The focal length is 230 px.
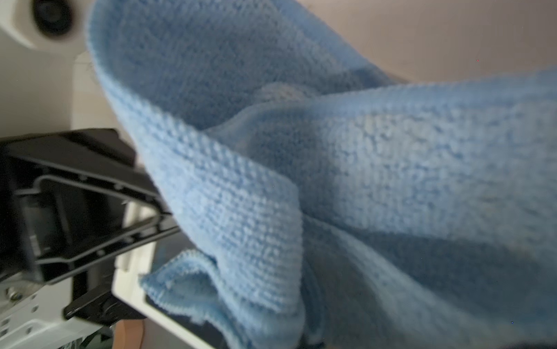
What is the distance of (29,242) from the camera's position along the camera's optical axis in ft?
0.325

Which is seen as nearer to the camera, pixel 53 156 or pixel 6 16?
pixel 6 16

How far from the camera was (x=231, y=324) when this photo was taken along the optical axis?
0.229 feet

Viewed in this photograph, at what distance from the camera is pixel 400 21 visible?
0.511ft

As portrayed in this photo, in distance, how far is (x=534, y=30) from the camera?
11.5cm

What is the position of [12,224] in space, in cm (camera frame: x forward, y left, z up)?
(9.9, 12.4, -2.2)

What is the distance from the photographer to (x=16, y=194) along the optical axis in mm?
92

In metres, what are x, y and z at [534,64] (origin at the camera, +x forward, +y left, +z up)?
(0.115, -0.118, 0.048)

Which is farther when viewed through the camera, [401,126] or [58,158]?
[58,158]

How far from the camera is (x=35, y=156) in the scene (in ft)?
0.297

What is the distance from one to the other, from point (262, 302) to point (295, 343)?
14 mm

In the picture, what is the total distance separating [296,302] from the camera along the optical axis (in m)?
0.070

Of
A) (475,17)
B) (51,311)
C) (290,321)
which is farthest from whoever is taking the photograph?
(51,311)

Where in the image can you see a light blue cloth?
[322,173]

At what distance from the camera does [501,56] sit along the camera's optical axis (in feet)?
0.402

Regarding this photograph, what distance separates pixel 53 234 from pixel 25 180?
27 millimetres
